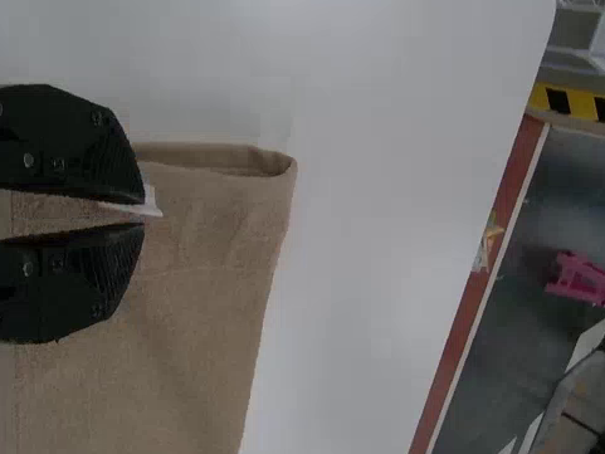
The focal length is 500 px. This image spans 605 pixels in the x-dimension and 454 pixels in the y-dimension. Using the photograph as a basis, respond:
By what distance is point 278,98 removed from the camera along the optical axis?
297 mm

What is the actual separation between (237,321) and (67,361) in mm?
97

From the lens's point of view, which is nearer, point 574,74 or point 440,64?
point 440,64

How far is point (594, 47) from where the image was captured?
1570mm

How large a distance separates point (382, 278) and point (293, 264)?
129 millimetres

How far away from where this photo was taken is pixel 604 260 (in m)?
5.401

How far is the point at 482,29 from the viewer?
426mm

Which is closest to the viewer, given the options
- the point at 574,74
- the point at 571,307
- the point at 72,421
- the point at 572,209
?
the point at 72,421

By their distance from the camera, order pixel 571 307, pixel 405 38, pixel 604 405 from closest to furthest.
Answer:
pixel 405 38
pixel 571 307
pixel 604 405

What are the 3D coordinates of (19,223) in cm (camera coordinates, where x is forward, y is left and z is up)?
(21.4, 12.2, 0.2)

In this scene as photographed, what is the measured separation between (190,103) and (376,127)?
16.3 cm

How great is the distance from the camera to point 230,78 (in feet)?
0.880

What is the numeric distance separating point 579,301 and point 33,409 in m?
5.894

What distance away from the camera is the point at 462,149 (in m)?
0.476

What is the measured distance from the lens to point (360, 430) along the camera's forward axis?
541 mm

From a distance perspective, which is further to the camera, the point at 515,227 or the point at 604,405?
the point at 604,405

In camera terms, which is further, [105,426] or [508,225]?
[508,225]

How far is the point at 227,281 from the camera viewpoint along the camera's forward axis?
0.294 m

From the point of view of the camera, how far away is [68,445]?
0.270 metres

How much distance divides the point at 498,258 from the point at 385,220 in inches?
113.73

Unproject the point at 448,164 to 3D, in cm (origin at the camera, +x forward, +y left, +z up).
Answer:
(46.8, -13.9, 6.0)

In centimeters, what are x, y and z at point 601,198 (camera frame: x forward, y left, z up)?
(435.2, -268.4, 25.9)
